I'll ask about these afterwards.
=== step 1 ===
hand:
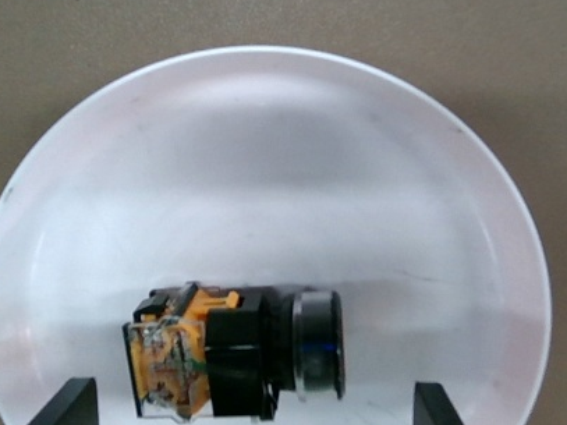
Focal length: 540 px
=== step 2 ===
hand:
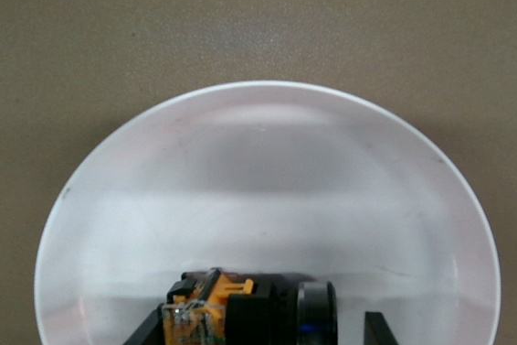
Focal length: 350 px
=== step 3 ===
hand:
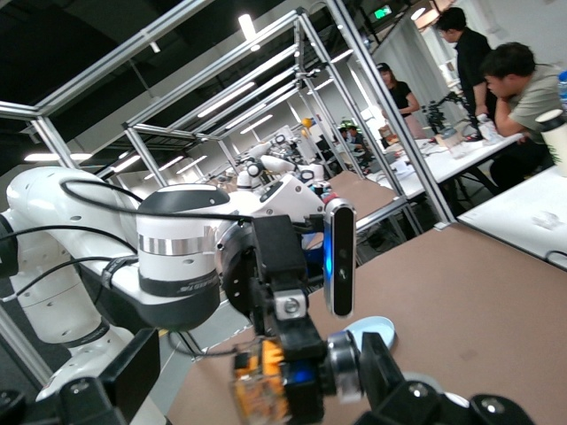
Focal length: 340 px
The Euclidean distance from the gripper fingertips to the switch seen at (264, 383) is 11.8 cm.
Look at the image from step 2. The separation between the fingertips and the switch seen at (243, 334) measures 3.8 cm.
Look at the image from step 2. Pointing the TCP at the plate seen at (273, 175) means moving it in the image up.
